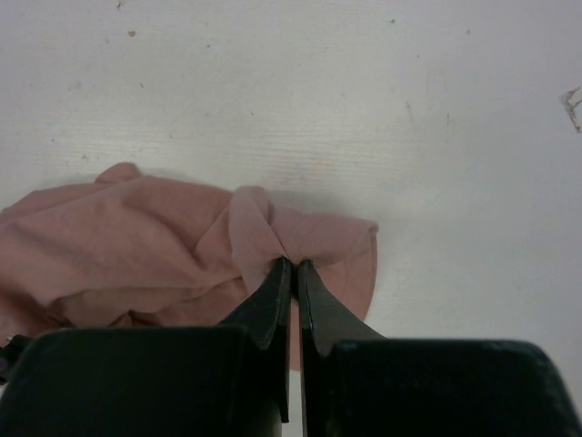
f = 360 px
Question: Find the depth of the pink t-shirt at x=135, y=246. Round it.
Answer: Around 0.33 metres

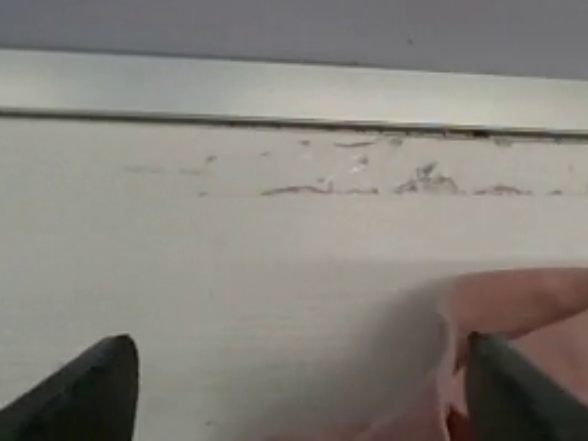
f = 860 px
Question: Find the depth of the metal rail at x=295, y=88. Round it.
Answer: Around 0.27 metres

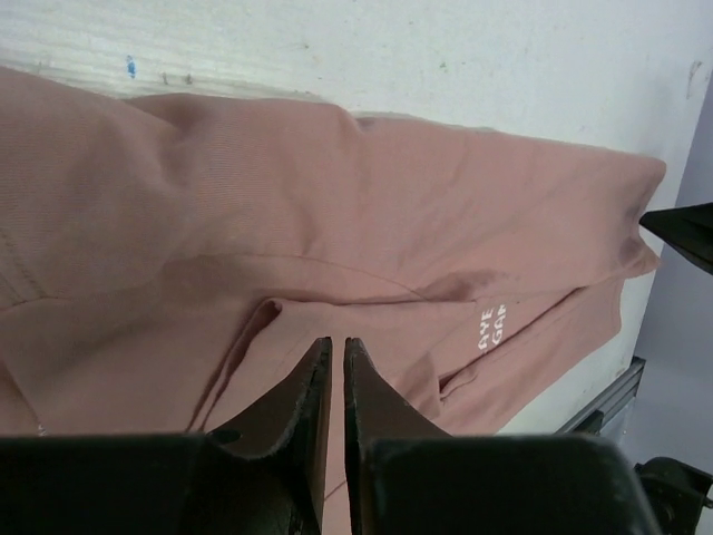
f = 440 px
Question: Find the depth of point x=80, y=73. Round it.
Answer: Around 0.13 metres

